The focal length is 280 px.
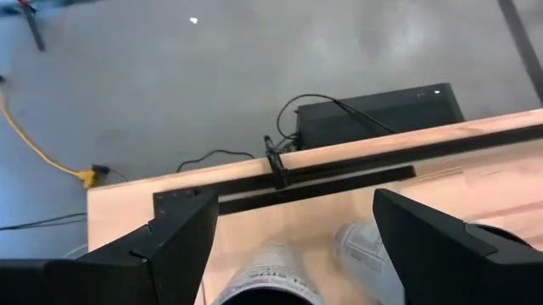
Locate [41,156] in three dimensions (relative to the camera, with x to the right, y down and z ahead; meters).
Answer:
(-1.165, 0.007, 1.369)

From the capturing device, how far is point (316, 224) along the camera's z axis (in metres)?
0.252

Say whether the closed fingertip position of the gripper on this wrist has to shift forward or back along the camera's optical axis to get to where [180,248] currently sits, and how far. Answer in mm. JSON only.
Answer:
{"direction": "back", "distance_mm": 36}

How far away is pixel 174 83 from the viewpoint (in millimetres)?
1418

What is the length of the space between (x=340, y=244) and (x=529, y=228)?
335 millimetres

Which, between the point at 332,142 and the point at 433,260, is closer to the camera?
the point at 433,260

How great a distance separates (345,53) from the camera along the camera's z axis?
1405mm

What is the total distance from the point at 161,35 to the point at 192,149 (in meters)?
0.674

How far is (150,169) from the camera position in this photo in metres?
1.331

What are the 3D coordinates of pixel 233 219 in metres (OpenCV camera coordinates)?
(-0.037, 0.060, 0.258)

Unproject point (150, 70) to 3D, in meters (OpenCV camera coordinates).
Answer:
(-0.646, -0.444, 1.440)

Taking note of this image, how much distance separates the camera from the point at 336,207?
0.254 meters

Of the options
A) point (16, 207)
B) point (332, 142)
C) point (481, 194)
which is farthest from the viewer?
point (16, 207)

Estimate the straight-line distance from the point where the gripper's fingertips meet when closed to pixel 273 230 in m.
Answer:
0.152

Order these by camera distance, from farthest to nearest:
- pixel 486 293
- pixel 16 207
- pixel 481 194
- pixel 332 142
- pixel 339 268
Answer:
1. pixel 16 207
2. pixel 332 142
3. pixel 481 194
4. pixel 339 268
5. pixel 486 293

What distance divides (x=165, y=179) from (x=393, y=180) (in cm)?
33.8

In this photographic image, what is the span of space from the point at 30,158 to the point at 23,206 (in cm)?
23.5

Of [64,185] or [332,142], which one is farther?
[64,185]

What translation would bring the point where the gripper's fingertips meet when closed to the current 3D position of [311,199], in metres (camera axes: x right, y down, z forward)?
(0.026, 0.023, 0.148)

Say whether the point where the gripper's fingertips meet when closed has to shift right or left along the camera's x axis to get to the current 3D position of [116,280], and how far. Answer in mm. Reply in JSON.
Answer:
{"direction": "left", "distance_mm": 38}

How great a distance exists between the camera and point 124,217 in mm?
408

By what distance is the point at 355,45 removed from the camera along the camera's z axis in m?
1.411

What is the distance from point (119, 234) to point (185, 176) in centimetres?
12.8

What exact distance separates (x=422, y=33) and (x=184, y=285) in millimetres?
1686

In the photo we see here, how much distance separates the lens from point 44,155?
1.366 metres

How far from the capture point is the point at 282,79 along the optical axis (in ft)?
4.571
